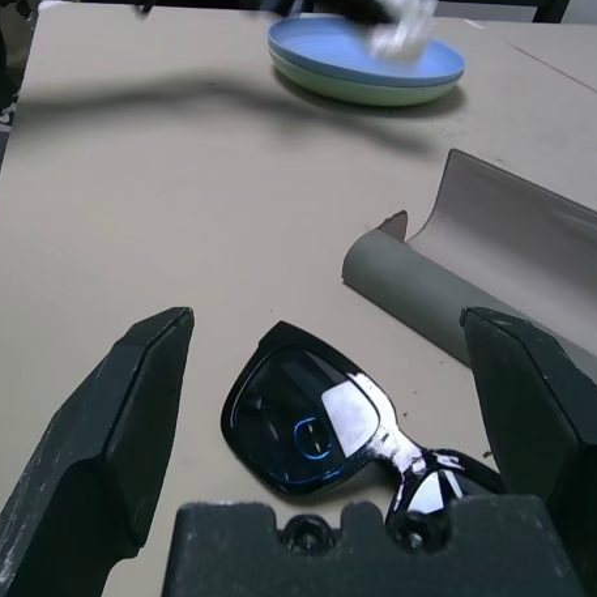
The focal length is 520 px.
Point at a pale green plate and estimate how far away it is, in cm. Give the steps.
Position in the image: (367, 90)
Endpoints: (278, 71), (441, 96)
Size in pixels = sqrt((441 - 278)**2 + (96 - 71)**2) = 165 px
True size ~ 14.9 cm
Depth = focal length * true size / size in pixels = 520 * 14.9 / 165 = 47.0 cm
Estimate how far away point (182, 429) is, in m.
0.187
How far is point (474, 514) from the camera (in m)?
0.059
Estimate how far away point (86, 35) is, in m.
0.504
